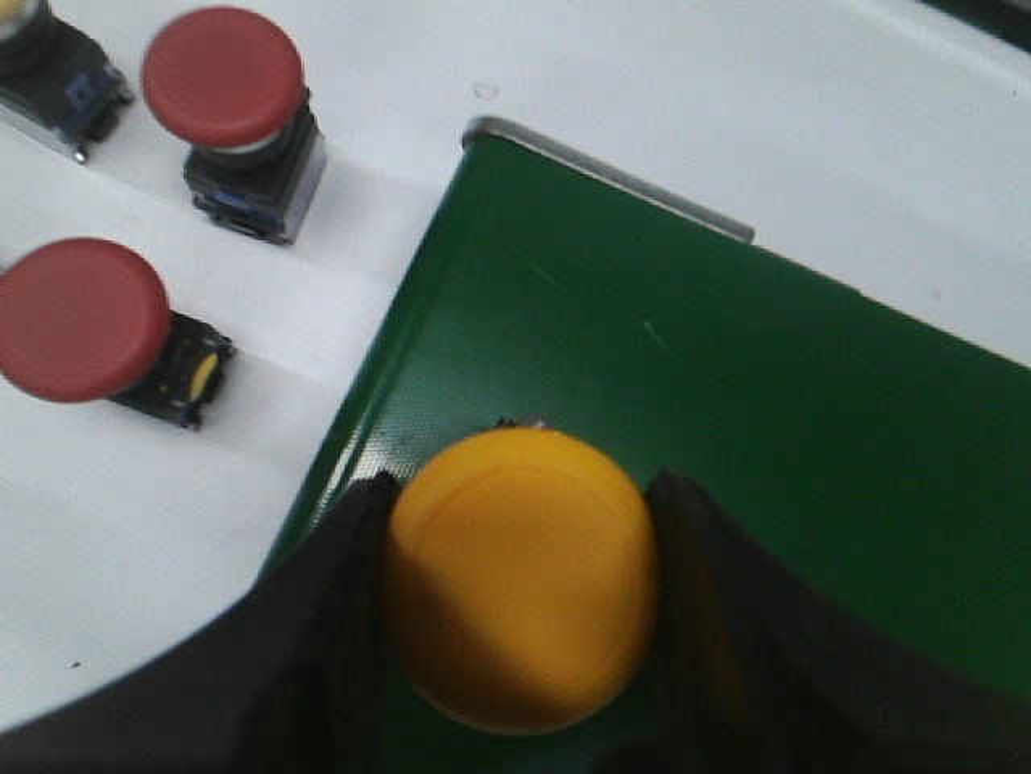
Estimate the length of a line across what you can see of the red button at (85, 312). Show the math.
True span ≈ 3.7 cm
Edge pixels: (85, 239), (85, 400)
Span in the image = 400 - 239 = 161 px
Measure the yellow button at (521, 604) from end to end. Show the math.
True span ≈ 4.0 cm
Edge pixels: (521, 428), (521, 732)
Span in the image = 732 - 428 = 304 px
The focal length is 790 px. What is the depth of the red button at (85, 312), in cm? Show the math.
Depth = focal length × true span / span in the image = 790 × 3.7 / 161 = 18.2 cm
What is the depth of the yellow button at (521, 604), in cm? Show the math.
Depth = focal length × true span / span in the image = 790 × 4.0 / 304 = 10.4 cm
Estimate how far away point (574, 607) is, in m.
0.106
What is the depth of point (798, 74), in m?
0.305
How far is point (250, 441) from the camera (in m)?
0.247
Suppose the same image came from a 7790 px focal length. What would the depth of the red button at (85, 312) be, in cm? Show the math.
Depth = focal length × true span / span in the image = 7790 × 3.7 / 161 = 179.0 cm
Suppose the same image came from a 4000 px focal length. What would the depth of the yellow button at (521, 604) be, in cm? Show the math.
Depth = focal length × true span / span in the image = 4000 × 4.0 / 304 = 52.6 cm
